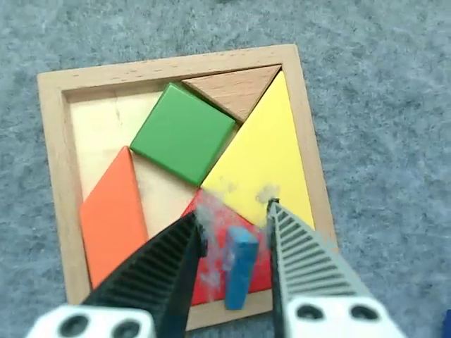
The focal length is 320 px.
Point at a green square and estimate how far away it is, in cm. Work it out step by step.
Pixel: (183, 130)
Opposite edges: (149, 114), (218, 156)
Size in pixels = √((218 - 149)² + (156 - 114)²) = 81 px
Real size ≈ 3.6 cm
Depth = focal length · real size / size in pixels = 320 · 3.6 / 81 = 14.2 cm
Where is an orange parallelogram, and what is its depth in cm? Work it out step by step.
Pixel: (113, 211)
Opposite edges: (81, 222), (143, 211)
Size in pixels = √((143 - 81)² + (222 - 211)²) = 63 px
Real size ≈ 2.6 cm
Depth = focal length · real size / size in pixels = 320 · 2.6 / 63 = 13.2 cm
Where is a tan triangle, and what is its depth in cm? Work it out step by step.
Pixel: (236, 87)
Opposite edges: (231, 72), (238, 120)
Size in pixels = √((238 - 231)² + (120 - 72)²) = 49 px
Real size ≈ 2.3 cm
Depth = focal length · real size / size in pixels = 320 · 2.3 / 49 = 15.0 cm
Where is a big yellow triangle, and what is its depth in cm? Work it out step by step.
Pixel: (264, 161)
Opposite edges: (215, 165), (299, 149)
Size in pixels = √((299 - 215)² + (165 - 149)²) = 86 px
Real size ≈ 4.1 cm
Depth = focal length · real size / size in pixels = 320 · 4.1 / 86 = 15.3 cm
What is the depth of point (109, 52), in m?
0.154
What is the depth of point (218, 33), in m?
0.162
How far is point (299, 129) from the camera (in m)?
0.151
